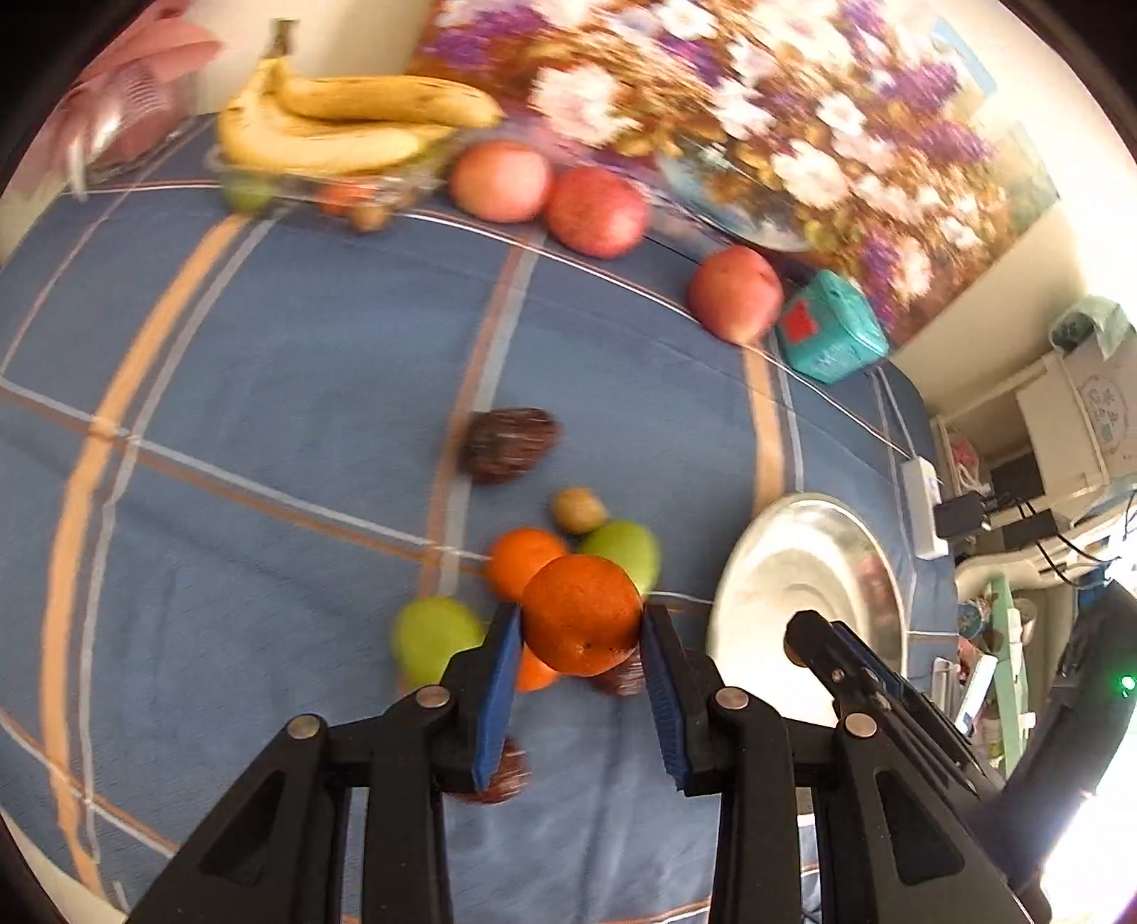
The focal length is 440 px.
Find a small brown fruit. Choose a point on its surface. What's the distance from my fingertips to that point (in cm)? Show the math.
Where the fingertips would meet: at (574, 612), depth ~ 13.1 cm
Small brown fruit: at (578, 509), depth ~ 22.0 cm
Forward = object depth - fingertip depth = 22.0 - 13.1 = 8.9 cm
Right of the fingertips ~ 0.2 cm
Down from the fingertips ~ -3.0 cm
Distance = sqrt(forward**2 + right**2 + down**2) = sqrt(8.9**2 + 0.2**2 + (-3.0)**2) = 9.4 cm
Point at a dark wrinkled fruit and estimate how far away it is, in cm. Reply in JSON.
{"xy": [509, 445], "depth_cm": 20.3}
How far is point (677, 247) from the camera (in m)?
0.352
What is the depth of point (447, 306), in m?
0.241
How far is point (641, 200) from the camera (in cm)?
27.4
